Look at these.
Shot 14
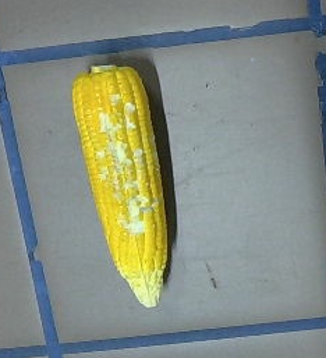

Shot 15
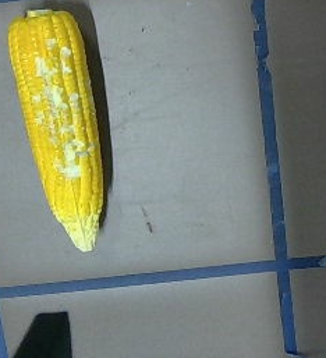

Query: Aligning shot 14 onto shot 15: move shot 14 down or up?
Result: up
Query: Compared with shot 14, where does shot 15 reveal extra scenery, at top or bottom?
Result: bottom
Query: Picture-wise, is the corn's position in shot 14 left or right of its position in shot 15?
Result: right
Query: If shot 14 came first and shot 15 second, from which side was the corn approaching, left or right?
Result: right
